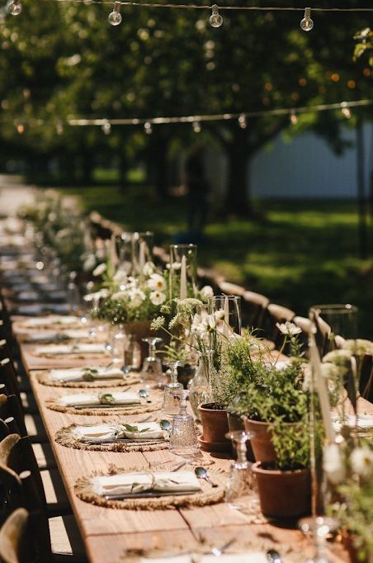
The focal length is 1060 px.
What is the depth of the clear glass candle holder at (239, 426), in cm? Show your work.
Edge pixels: (235, 412), (248, 460)
Physical span ≈ 16.7 cm
Span in the image = √((248 − 235)² + (460 − 412)²) = 50 px
Depth = focal length × physical span ÷ span in the image = 1060 × 16.7 ÷ 50 = 354.0 cm
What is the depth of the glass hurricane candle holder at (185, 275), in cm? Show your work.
Edge pixels: (182, 244), (182, 299)
Physical span ≈ 29.7 cm
Span in the image = 299 − 244 = 55 px
Depth = focal length × physical span ÷ span in the image = 1060 × 29.7 ÷ 55 = 572.4 cm
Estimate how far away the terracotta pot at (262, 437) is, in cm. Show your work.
Edge pixels: (255, 420), (265, 462)
Physical span ≈ 13.8 cm
Span in the image = √((265 − 255)² + (462 − 420)²) = 43 px
Depth = focal length × physical span ÷ span in the image = 1060 × 13.8 ÷ 43 = 340.2 cm
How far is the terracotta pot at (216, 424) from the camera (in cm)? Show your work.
Edge pixels: (212, 403), (217, 452)
Physical span ≈ 18.3 cm
Span in the image = √((217 − 212)² + (452 − 403)²) = 49 px
Depth = focal length × physical span ÷ span in the image = 1060 × 18.3 ÷ 49 = 395.9 cm
